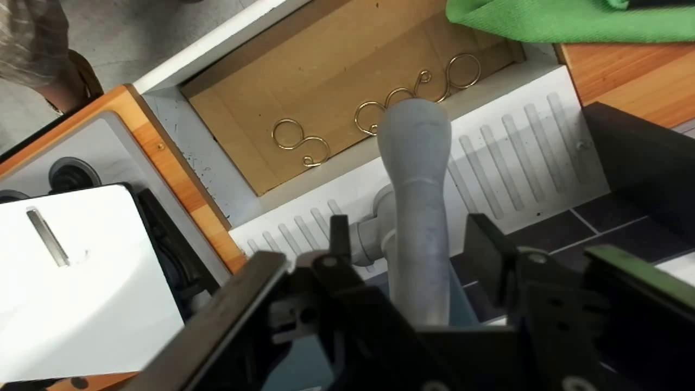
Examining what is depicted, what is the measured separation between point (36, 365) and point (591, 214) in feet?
1.896

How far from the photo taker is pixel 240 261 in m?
0.415

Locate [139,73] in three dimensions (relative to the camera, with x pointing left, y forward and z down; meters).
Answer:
(0.497, 0.952, -0.293)

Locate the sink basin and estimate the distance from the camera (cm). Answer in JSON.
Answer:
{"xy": [331, 65], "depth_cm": 43.5}

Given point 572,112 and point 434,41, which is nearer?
point 572,112

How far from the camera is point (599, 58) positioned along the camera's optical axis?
314 millimetres

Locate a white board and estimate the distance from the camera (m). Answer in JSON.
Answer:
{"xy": [82, 282], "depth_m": 0.385}

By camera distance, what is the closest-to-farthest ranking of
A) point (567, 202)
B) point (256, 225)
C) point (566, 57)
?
point (566, 57) → point (567, 202) → point (256, 225)

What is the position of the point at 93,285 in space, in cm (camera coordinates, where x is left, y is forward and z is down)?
(24.5, 38.6, 8.6)

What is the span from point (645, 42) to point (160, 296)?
46.6 centimetres

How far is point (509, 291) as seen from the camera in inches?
5.17

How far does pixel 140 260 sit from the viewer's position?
14.64 inches

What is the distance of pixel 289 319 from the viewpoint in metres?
0.116

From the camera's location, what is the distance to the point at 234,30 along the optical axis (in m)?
0.342

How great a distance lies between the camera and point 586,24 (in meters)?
0.296

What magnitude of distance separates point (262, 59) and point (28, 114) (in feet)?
3.241

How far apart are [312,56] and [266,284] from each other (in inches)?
14.45

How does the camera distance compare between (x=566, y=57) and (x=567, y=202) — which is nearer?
(x=566, y=57)

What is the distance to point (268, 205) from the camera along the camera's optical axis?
42.8 centimetres
